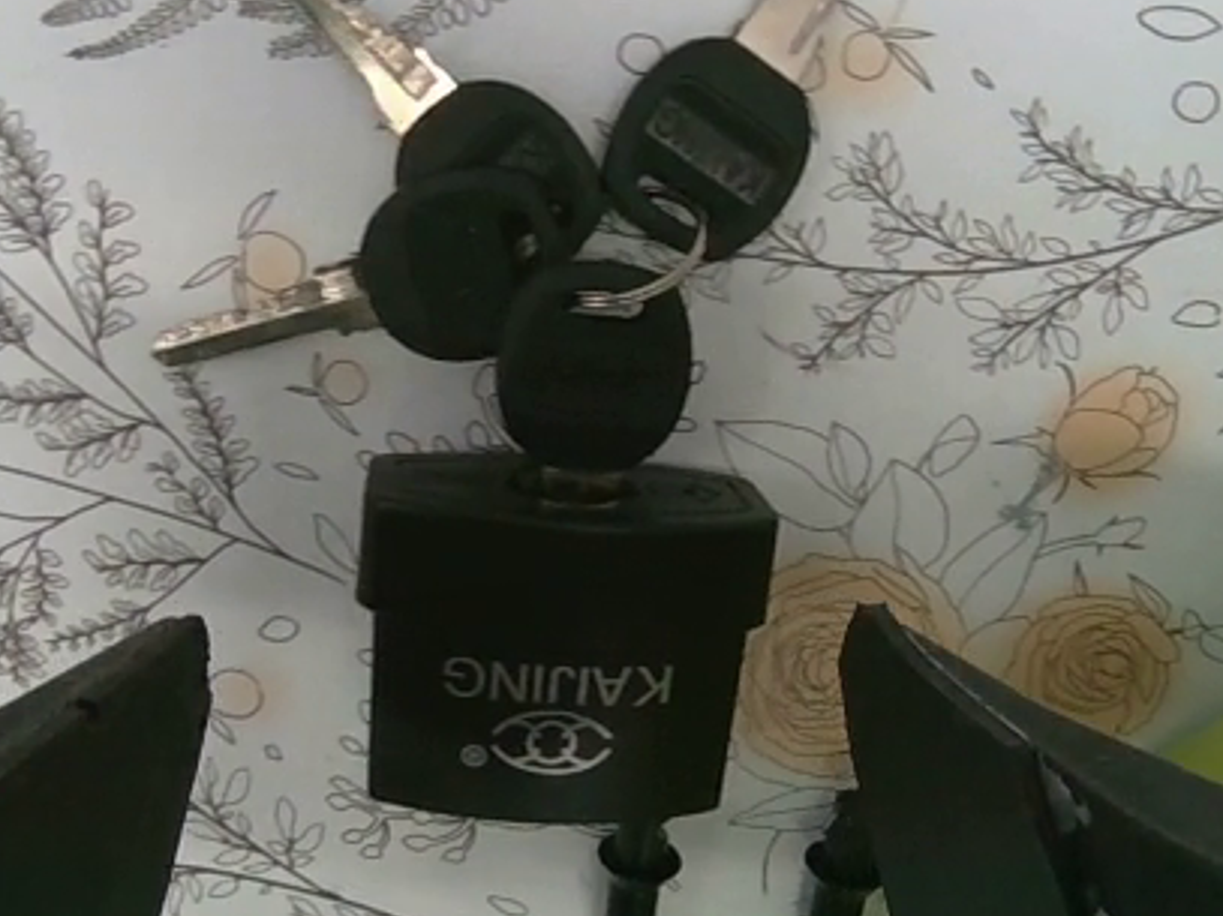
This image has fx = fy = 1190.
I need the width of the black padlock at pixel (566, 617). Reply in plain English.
The black padlock at pixel (566, 617): about 0.051 meters.
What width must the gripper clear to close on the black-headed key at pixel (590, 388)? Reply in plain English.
roughly 0.026 meters
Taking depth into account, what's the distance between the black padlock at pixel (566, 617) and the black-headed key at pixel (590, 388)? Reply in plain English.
About 0.031 meters.
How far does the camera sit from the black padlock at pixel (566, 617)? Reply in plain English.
Approximately 0.158 meters.
